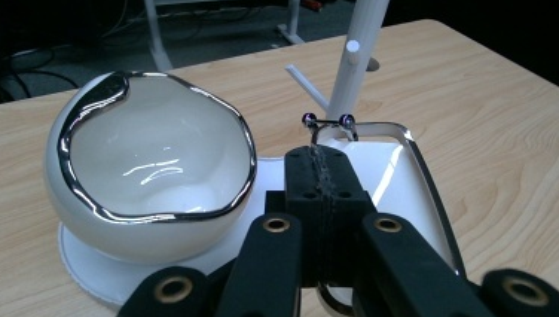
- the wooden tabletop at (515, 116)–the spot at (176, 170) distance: 0.44 m
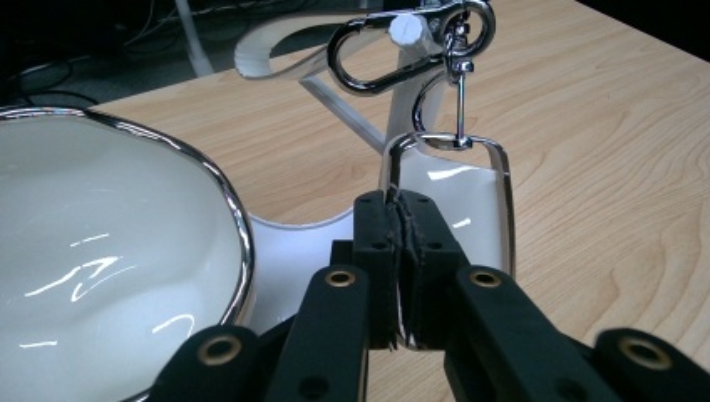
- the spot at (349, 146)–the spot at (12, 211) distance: 0.20 m
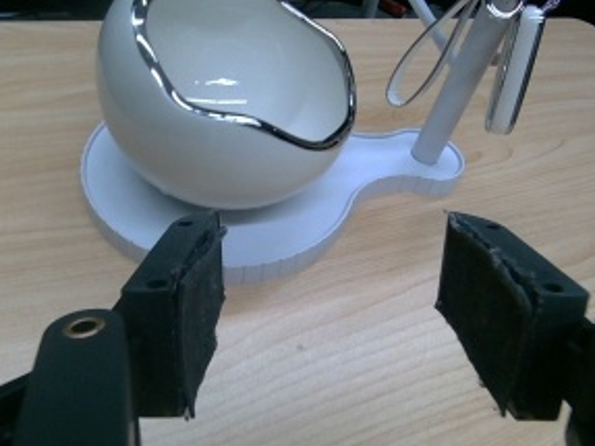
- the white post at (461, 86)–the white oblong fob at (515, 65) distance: 0.05 m
